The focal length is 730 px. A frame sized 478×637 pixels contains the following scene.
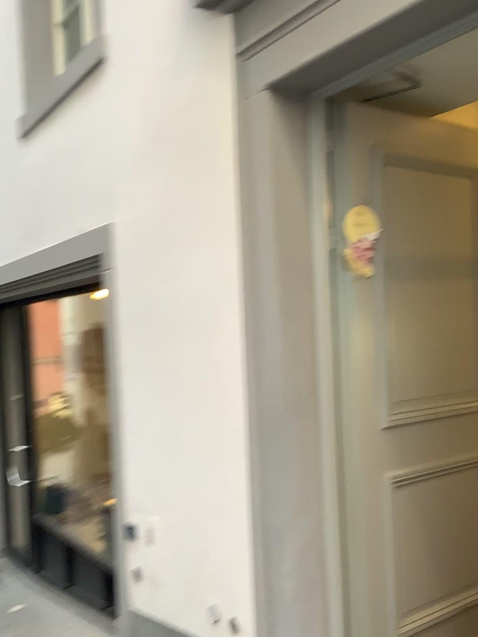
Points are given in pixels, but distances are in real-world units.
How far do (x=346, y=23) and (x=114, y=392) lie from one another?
2.16 m

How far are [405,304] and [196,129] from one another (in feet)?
3.52

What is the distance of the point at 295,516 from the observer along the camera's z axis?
102 inches

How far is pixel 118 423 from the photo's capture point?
3683 mm

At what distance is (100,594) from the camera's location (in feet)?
15.7

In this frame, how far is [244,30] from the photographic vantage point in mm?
2658

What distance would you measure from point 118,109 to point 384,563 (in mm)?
2385

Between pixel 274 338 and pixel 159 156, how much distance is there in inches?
43.4

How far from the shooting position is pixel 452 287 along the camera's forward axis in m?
3.09

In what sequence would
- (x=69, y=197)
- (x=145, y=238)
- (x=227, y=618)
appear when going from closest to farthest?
(x=227, y=618), (x=145, y=238), (x=69, y=197)

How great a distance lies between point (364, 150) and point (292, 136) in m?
0.35

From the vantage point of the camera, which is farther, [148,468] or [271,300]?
[148,468]

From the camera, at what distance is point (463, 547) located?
3.10 meters

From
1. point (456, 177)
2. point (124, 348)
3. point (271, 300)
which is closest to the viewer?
point (271, 300)

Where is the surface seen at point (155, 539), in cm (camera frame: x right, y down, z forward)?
(-39, 105, 339)

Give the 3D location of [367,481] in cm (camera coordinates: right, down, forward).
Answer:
(48, 61, 272)

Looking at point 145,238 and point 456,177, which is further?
point 145,238

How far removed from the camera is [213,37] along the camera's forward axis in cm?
282

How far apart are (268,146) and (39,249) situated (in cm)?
243

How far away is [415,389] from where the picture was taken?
2904 millimetres

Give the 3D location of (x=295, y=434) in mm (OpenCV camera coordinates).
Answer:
(202, 411, 2577)

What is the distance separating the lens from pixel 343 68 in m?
2.36

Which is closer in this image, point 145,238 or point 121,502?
point 145,238
